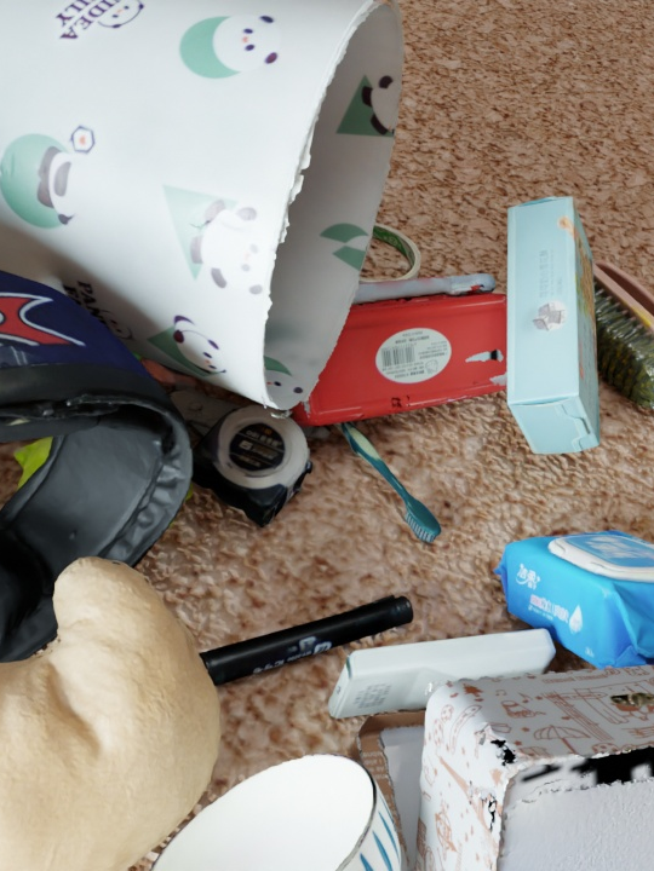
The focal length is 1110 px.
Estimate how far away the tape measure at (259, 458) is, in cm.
70.2
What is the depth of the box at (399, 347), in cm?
79.5
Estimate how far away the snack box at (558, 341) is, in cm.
79.3
